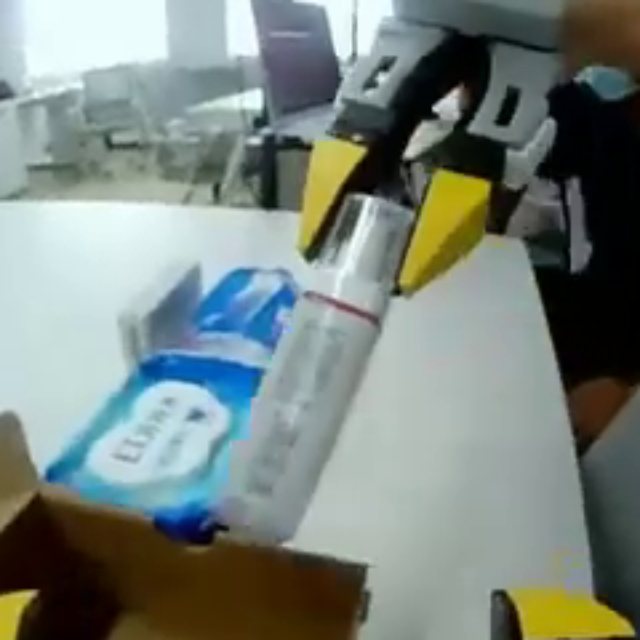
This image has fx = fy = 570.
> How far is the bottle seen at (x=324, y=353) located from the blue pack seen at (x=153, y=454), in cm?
19 cm
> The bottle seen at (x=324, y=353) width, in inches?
1 in
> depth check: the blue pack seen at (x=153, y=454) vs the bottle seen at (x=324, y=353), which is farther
the blue pack
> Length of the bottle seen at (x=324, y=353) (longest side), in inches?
5 in
